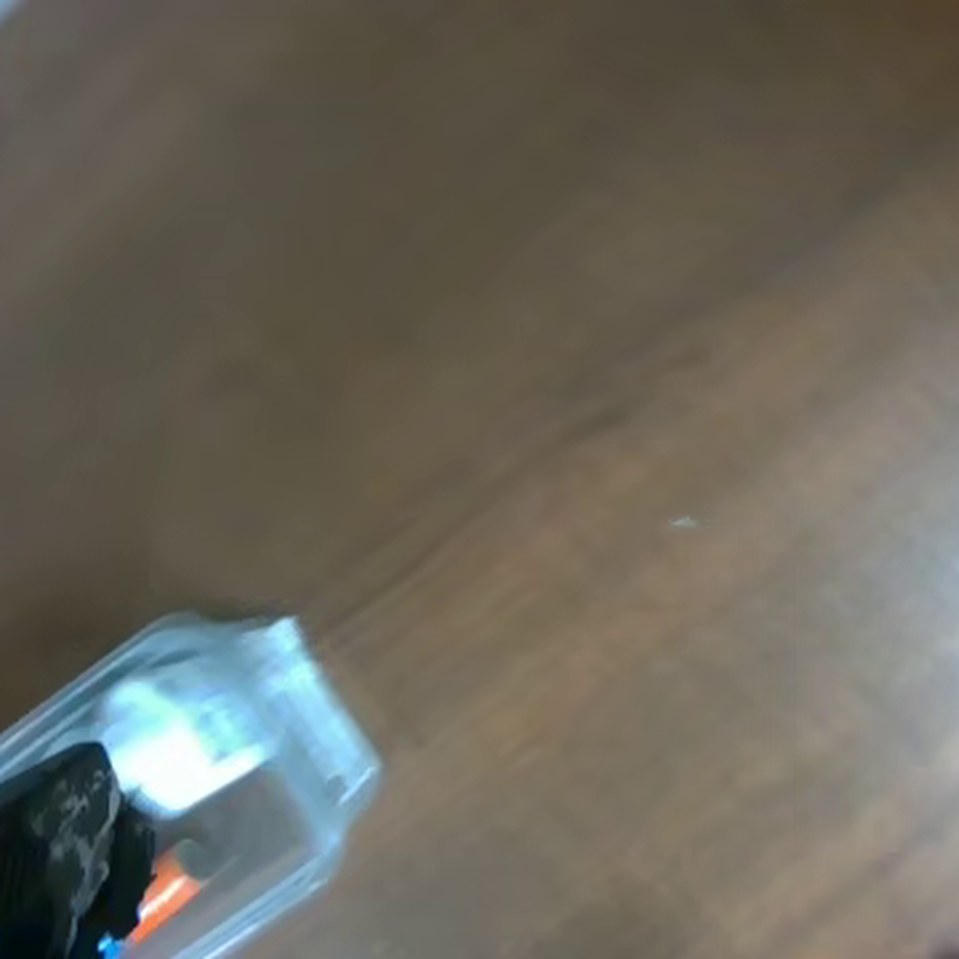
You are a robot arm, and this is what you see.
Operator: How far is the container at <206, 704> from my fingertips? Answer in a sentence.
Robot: The distance from the fingertips to the container at <206, 704> is 33.6 cm.
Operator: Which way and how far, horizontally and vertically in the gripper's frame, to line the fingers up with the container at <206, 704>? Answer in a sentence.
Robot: To center the container at <206, 704> on the tool axis, the gripper moves 14.9 cm left and 18.4 cm down.
